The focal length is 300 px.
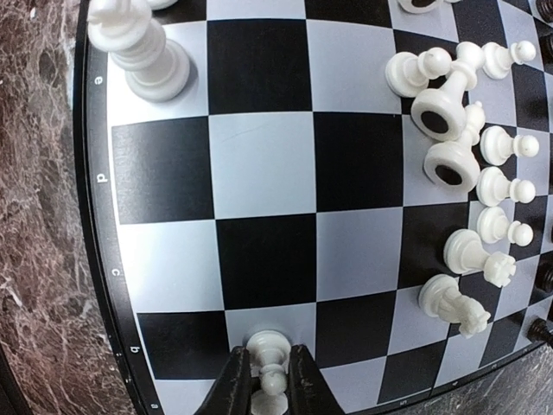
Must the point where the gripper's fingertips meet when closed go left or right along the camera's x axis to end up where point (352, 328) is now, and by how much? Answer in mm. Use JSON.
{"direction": "right", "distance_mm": 31}

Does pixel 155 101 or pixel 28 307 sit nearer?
pixel 155 101

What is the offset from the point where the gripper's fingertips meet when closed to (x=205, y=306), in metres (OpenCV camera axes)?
(-0.022, -0.019, 0.001)

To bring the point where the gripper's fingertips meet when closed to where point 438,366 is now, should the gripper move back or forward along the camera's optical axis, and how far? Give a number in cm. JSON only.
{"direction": "forward", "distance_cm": 1.9}

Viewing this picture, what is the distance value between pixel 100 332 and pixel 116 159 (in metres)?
0.08

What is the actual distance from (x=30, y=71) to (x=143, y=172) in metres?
0.08

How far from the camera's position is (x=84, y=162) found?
8.2 cm

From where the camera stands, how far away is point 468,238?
0.09 meters

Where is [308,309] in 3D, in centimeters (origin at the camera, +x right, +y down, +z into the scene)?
(1.4, 3.5, 9.8)

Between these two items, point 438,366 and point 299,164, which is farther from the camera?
point 438,366

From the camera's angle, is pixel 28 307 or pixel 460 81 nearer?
pixel 460 81

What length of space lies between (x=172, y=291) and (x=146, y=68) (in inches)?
2.69

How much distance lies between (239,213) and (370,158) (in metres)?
0.04

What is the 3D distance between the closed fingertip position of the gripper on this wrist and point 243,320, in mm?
17

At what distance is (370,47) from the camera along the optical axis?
85mm

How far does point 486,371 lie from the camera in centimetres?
12.0

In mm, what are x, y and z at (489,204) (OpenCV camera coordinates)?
(87, -1, 95)

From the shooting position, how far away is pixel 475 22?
8.6 centimetres

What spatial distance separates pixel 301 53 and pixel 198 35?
0.03m

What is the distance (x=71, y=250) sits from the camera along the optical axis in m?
0.10

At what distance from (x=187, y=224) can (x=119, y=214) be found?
2.3 cm

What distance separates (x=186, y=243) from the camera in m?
0.09

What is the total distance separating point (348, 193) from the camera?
0.09 meters

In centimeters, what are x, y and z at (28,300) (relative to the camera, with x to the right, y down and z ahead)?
(-11.3, 4.3, 10.3)

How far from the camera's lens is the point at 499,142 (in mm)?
89
